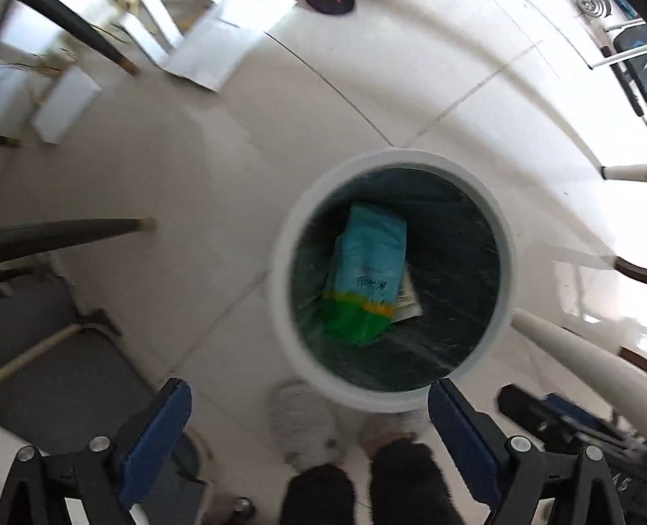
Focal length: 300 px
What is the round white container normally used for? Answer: Holding trash
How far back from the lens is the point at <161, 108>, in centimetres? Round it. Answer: about 43 cm
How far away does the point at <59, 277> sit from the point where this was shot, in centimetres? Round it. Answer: about 39 cm
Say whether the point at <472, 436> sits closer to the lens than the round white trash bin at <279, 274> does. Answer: yep
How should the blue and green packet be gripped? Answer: Gently pinch its sides
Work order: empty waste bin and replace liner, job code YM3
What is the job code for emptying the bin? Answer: The job code is YM3.
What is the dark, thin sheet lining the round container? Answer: A plastic bin liner
